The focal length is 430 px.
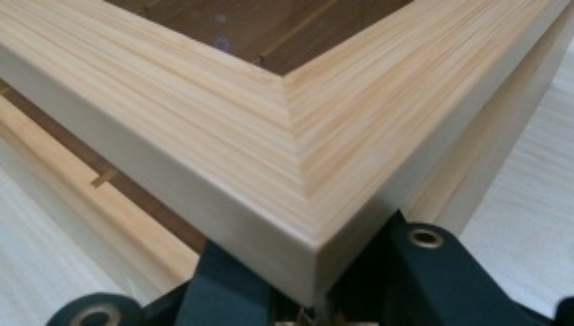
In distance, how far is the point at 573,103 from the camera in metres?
0.232

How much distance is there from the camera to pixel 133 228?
0.092m

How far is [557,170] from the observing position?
20.4 centimetres

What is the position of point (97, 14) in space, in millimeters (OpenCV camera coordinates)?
(-46, -36, 101)

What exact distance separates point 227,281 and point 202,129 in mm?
25

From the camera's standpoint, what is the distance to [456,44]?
91 millimetres

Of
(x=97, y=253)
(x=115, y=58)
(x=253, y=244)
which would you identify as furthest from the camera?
(x=97, y=253)

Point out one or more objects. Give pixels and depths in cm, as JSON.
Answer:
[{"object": "lid", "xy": [152, 93], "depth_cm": 7.7}]

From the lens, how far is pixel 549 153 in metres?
0.211

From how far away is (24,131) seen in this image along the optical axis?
0.414 ft

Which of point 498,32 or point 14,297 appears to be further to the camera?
point 14,297

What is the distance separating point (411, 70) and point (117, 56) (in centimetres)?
6.0

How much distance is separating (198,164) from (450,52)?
5.8cm

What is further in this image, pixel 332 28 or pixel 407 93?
pixel 332 28

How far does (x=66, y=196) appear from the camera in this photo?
10.6cm

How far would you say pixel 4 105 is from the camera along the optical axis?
142 mm

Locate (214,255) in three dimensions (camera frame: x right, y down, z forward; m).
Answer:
(-0.012, 0.015, 0.071)

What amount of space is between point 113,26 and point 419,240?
0.080 metres
